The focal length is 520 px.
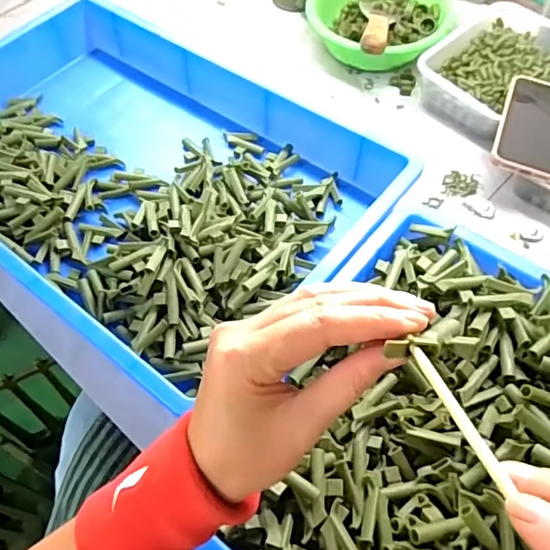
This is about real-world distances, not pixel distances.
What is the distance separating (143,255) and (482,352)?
342 mm

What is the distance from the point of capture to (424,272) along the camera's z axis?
48.7 cm

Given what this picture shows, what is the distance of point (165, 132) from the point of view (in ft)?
2.249

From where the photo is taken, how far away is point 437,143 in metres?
0.694

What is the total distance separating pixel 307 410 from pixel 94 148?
54.1cm

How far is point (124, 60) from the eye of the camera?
787mm

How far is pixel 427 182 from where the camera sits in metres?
0.653

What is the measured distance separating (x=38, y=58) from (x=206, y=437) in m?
0.707

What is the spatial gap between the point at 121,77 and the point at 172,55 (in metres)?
0.117

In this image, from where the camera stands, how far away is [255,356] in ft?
0.756

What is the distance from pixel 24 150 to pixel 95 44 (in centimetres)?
25.5

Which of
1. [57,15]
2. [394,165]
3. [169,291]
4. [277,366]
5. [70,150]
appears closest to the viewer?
[277,366]

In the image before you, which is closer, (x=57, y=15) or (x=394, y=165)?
(x=394, y=165)

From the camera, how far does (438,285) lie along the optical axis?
1.523 feet

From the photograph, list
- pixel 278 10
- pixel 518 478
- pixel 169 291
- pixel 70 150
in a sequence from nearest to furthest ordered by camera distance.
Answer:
pixel 518 478, pixel 169 291, pixel 70 150, pixel 278 10

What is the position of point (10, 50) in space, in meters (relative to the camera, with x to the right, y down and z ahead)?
(-0.366, -0.307, 0.714)

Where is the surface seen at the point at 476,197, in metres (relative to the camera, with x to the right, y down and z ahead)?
(0.241, -0.090, 0.639)

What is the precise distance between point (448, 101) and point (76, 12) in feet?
1.757

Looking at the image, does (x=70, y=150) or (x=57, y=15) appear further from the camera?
(x=57, y=15)

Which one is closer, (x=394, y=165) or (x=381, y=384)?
(x=381, y=384)

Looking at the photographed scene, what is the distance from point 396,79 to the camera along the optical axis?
2.488 ft

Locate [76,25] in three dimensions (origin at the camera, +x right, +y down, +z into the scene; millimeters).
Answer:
(-291, -362, 762)

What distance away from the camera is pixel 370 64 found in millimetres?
771
